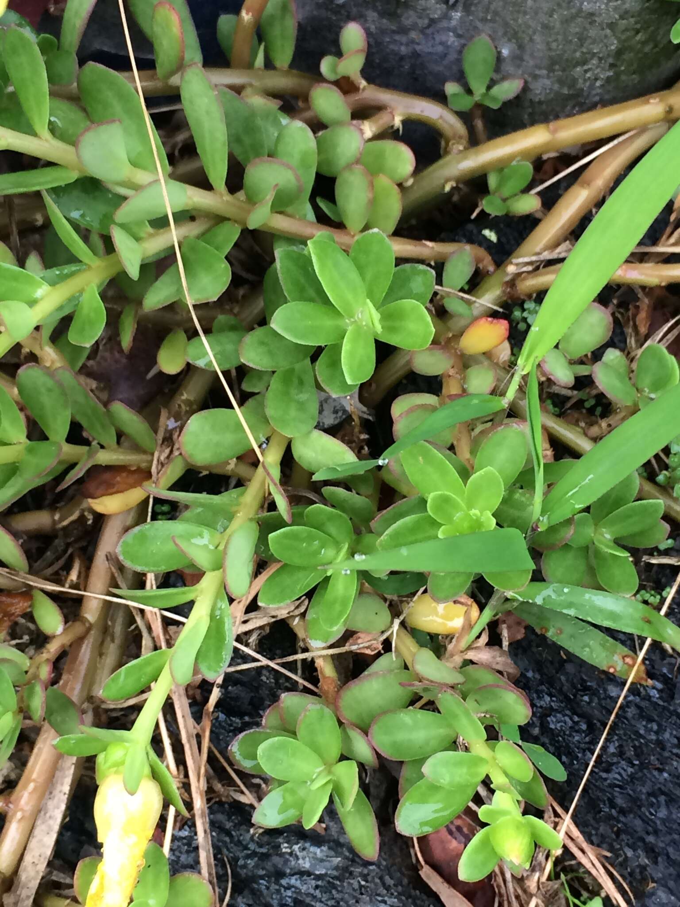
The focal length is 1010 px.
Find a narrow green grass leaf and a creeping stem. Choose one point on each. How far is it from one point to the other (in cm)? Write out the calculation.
Narrow green grass leaf: pixel (421, 432), depth ≈ 23.8 cm
Creeping stem: pixel (211, 584), depth ≈ 24.6 cm
Offset across the image ≈ 6.3 cm
Depth offset = 24.6 − 23.8 = 0.8 cm
Total distance = √(offset across the image² + depth offset²) = √(6.3² + 0.8²) = 6.4 cm
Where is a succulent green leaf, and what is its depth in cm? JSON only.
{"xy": [205, 123], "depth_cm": 24.4}
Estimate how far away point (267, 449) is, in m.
0.27
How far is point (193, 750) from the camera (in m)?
0.29
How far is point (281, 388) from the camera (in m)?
0.26
